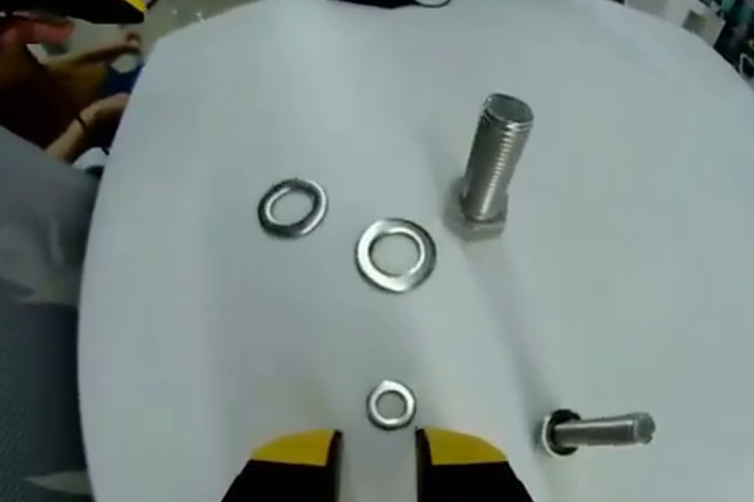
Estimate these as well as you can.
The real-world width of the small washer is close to 19 mm.
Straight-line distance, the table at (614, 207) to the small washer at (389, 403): 166 mm.
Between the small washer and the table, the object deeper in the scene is the table.
